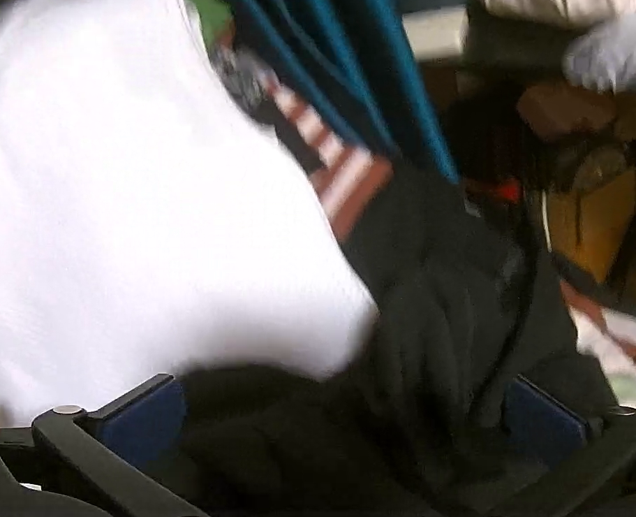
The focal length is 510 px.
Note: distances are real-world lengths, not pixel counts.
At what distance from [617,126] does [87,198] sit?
840 mm

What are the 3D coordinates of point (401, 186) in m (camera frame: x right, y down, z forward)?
(0.071, -0.061, 0.441)

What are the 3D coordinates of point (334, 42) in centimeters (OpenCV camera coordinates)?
(1.5, -22.0, 50.1)

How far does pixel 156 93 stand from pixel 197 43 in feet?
0.246

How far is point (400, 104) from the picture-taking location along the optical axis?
1.825 ft

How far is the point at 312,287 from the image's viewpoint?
34.8 cm

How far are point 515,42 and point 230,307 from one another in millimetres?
387

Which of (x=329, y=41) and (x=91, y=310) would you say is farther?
(x=329, y=41)

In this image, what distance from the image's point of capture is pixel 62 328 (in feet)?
1.099

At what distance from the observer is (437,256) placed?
379mm

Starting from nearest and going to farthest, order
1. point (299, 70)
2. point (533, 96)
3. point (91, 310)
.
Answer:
point (91, 310) < point (299, 70) < point (533, 96)

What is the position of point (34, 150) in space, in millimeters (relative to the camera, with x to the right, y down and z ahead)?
(-218, -81, 352)

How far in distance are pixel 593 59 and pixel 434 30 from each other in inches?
8.32

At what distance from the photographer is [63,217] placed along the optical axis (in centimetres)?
33.7

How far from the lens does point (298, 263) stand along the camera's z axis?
0.348 meters

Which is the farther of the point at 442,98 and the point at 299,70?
the point at 442,98

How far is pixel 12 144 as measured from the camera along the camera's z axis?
35.4cm

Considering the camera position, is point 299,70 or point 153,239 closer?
point 153,239

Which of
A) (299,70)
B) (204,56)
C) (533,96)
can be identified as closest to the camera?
(204,56)

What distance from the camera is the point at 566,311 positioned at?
319mm

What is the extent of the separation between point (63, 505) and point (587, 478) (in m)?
0.073

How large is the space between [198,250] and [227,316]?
4.7cm

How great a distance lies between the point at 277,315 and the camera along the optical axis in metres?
0.339
